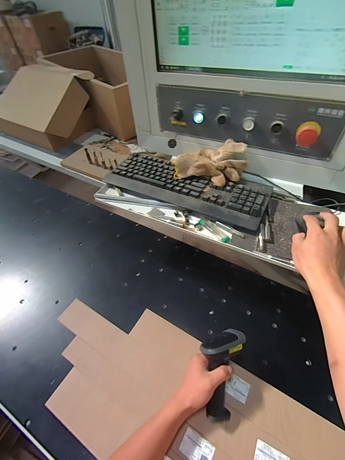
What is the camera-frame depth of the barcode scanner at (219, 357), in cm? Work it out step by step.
Opposite edges: (231, 328), (212, 421)
Real size across the view ~ 20.0 cm
Size in the image = sqrt((231 - 212)**2 + (421 - 328)**2) = 95 px
Focal length ~ 220 px
Depth = focal length * real size / size in the image = 220 * 20.0 / 95 = 46.3 cm
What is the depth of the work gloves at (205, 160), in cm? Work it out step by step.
Opposite edges: (174, 169), (247, 146)
Real size across the view ~ 20.6 cm
Size in the image = sqrt((247 - 174)**2 + (169 - 146)**2) = 77 px
Depth = focal length * real size / size in the image = 220 * 20.6 / 77 = 58.9 cm
